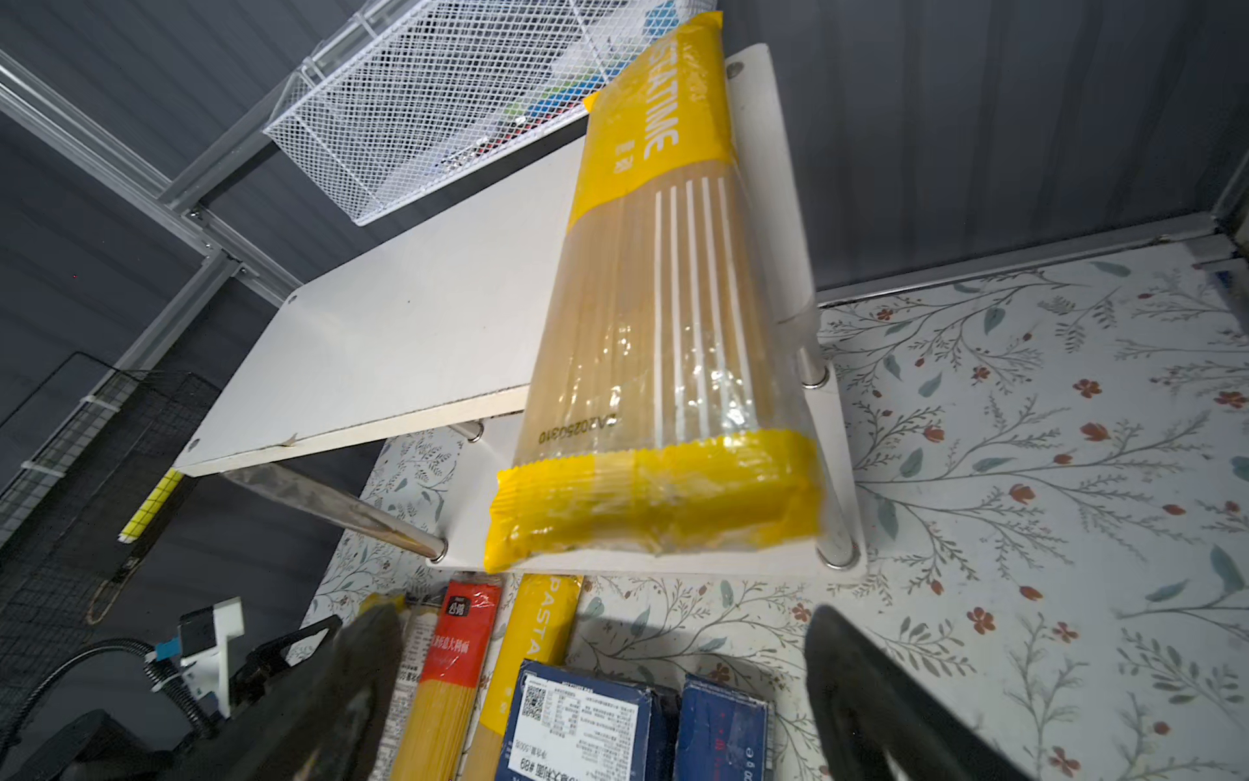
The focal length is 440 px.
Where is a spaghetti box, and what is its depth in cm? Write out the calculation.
Position in the image: (592, 727)
Edges: (509, 719), (673, 752)
Apparent size = √((673 - 509)² + (752 - 719)²) = 167 px
True size ≈ 14.6 cm
Depth = focal length · true size / apparent size = 440 · 14.6 / 167 = 38.5 cm
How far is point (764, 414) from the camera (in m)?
0.103
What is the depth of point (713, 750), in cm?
34.3
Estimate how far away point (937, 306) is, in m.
0.474
